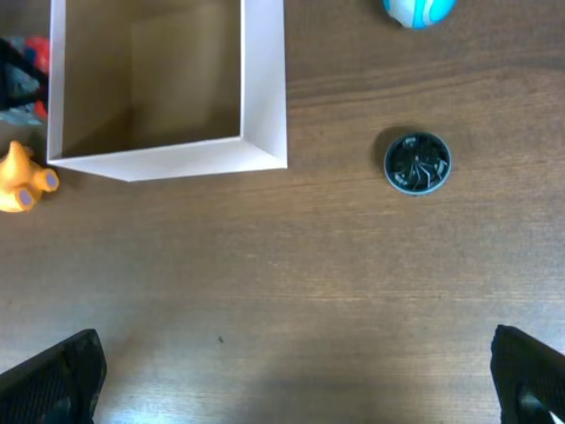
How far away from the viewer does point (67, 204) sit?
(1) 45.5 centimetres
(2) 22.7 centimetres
1
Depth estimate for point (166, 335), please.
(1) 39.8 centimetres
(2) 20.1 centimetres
1
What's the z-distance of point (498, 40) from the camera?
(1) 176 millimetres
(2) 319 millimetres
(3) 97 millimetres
2
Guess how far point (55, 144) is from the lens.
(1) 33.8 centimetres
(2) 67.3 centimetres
1
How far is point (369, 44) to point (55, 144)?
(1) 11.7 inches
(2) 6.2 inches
1
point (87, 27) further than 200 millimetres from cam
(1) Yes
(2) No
1
